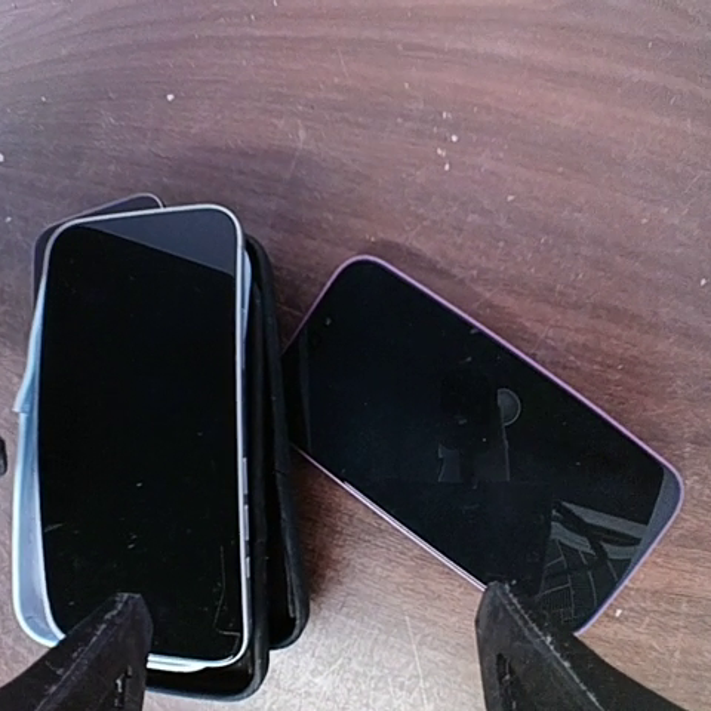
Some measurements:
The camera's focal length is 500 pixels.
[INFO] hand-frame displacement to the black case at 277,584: 0.4 in to the left, 1.7 in down, 1.8 in forward
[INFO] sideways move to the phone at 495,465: 2.4 in to the right
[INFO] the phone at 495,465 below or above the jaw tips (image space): above
